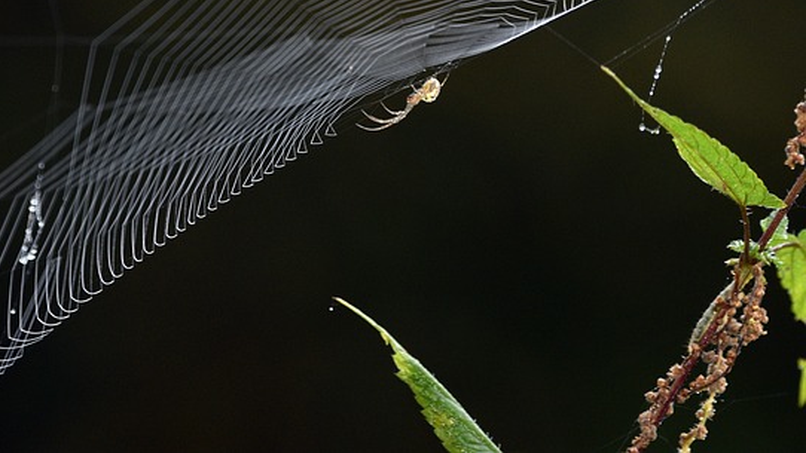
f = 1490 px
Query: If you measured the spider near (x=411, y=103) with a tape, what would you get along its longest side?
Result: In real life, the spider near (x=411, y=103) is about 1.8 centimetres long.
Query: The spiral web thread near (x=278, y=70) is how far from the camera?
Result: The camera's distance to the spiral web thread near (x=278, y=70) comes out to 28.3 centimetres.
